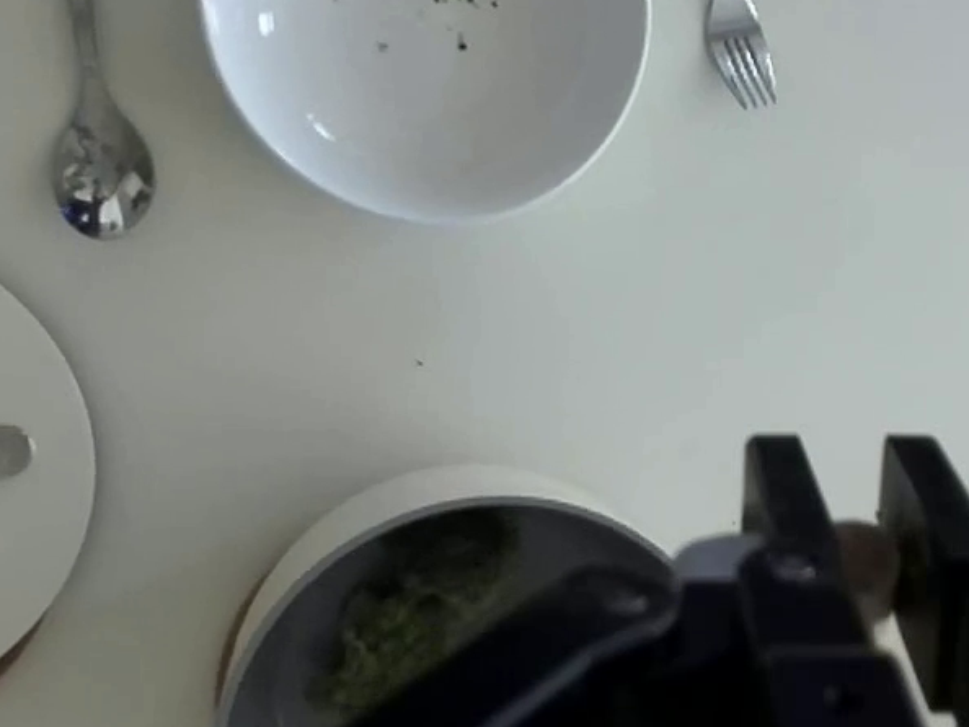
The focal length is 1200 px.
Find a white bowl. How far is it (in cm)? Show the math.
Position in the image: (436, 103)
Edges: (203, 9), (648, 9)
Apparent size = 648 − 203 = 445 px
Real size ≈ 17.8 cm
Depth = focal length × real size ÷ apparent size = 1200 × 17.8 ÷ 445 = 48.0 cm
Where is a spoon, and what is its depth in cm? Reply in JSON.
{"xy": [101, 152], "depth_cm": 48.6}
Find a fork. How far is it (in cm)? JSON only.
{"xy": [739, 51], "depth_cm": 56.4}
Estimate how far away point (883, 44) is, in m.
0.587
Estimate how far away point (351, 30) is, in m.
0.516
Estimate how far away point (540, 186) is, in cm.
50.3
